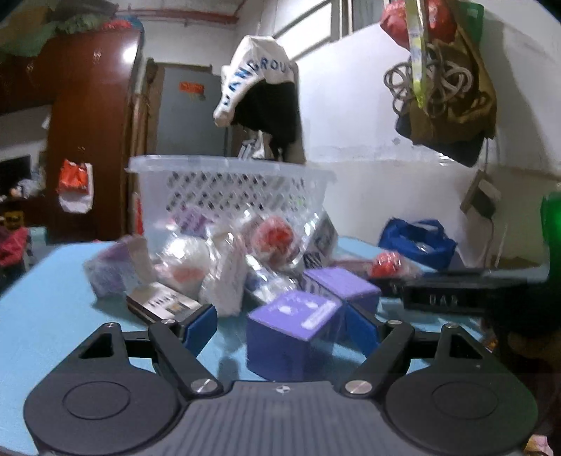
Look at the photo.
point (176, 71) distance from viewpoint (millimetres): 2175
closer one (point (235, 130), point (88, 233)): point (88, 233)
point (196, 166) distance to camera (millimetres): 269
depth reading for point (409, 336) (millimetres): 86
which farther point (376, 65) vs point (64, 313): point (376, 65)
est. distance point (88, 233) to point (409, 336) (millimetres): 2561
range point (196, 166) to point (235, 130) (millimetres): 2737
